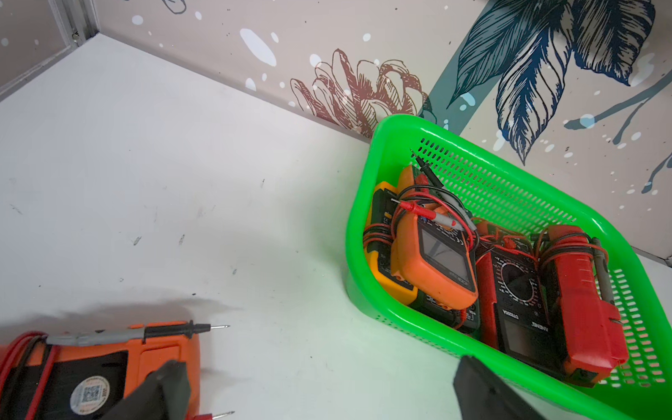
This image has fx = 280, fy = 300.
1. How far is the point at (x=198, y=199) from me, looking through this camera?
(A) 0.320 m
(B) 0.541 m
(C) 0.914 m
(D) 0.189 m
(A)
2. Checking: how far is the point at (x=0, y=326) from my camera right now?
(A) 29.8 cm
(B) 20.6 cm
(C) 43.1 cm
(B)
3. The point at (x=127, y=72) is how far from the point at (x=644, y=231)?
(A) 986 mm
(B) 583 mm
(A)
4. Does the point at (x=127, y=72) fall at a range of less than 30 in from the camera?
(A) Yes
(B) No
(A)
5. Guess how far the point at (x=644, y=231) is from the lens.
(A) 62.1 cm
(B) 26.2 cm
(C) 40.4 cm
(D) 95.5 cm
(A)
